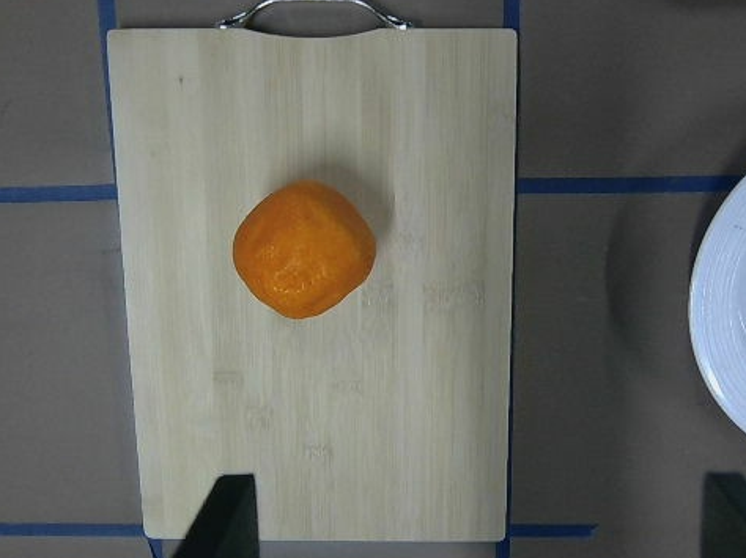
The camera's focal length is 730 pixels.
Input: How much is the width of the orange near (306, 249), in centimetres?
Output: 7.3
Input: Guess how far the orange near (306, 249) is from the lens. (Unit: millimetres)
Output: 383
